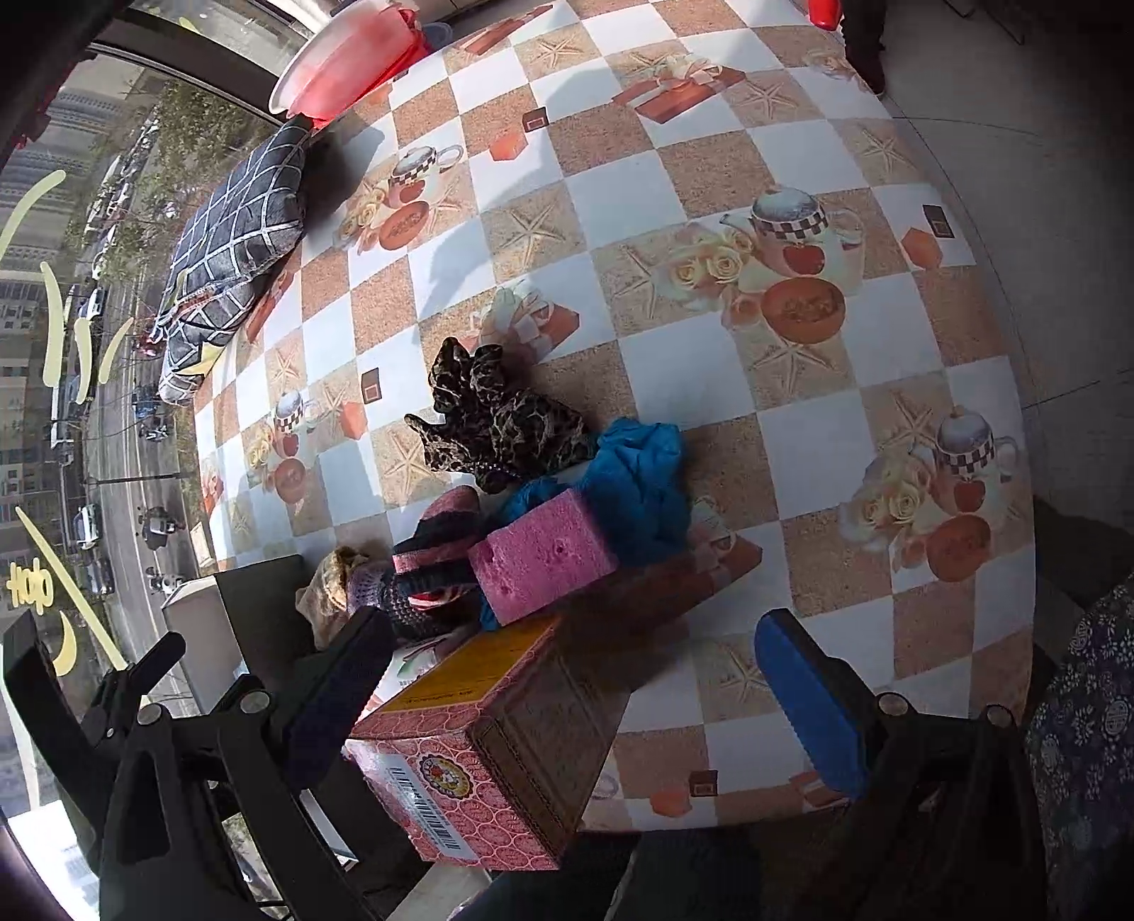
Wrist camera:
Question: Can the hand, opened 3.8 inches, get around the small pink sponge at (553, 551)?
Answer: Yep.

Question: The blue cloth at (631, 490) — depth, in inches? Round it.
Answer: 9 inches.

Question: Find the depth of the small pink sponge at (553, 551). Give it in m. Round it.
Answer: 0.22 metres.

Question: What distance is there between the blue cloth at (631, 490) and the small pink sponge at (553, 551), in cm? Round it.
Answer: 5 centimetres.

